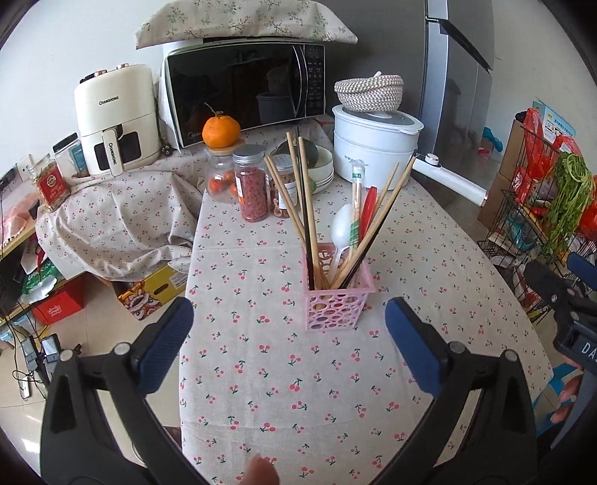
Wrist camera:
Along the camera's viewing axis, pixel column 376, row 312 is 30.6 centimetres out.
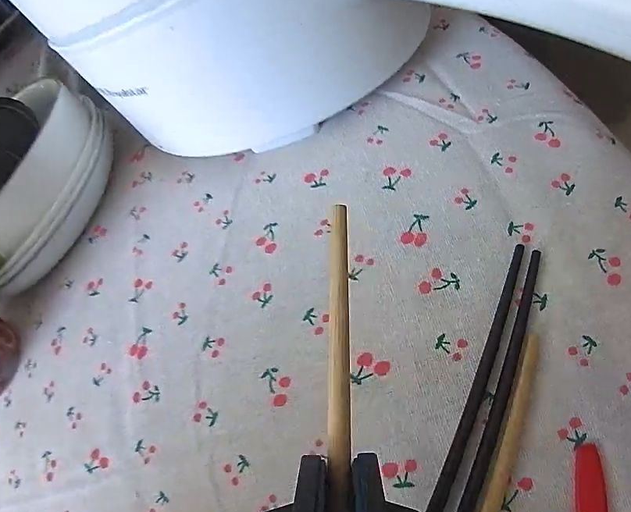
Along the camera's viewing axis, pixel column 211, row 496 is 18.4 centimetres out.
